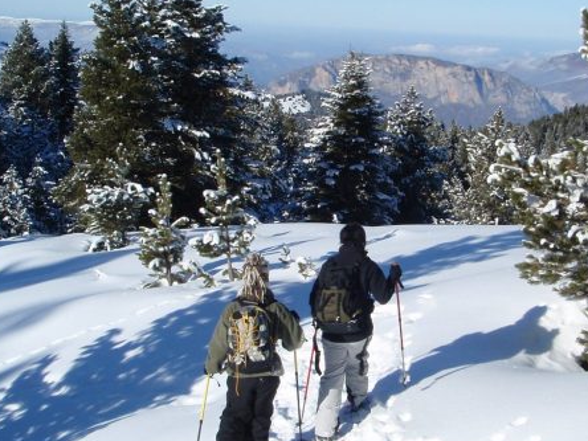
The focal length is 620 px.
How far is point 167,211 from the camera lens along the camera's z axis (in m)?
13.1

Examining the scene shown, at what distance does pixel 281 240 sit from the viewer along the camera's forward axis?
18400mm

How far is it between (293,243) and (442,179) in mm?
38075

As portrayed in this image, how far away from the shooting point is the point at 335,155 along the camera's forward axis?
1251 inches

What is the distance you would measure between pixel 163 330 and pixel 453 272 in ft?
19.6

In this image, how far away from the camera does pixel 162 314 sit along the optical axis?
11614 mm

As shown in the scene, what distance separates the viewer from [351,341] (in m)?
6.47

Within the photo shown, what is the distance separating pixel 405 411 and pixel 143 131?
2196 cm

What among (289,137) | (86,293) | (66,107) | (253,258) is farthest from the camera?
(66,107)

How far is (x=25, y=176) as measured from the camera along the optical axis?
58.0 m

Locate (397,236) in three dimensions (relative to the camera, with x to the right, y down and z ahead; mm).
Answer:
(3034, 463, 17898)

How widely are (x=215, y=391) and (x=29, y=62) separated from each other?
61.1 metres

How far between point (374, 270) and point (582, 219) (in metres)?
2.64

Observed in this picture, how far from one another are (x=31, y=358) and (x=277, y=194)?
28.0 m

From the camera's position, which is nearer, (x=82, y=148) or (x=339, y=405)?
(x=339, y=405)

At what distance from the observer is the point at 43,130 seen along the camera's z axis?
200ft

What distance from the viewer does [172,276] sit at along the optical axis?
13322 millimetres

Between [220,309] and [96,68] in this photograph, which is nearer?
[220,309]

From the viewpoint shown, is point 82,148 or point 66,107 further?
point 66,107

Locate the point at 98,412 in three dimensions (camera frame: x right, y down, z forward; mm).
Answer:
(-2590, 2580, 8829)

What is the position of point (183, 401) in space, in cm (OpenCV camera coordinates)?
(-144, 241, 857)

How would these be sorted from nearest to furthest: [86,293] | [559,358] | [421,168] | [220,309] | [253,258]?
[253,258] < [559,358] < [220,309] < [86,293] < [421,168]

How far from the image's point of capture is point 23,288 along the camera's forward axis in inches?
589
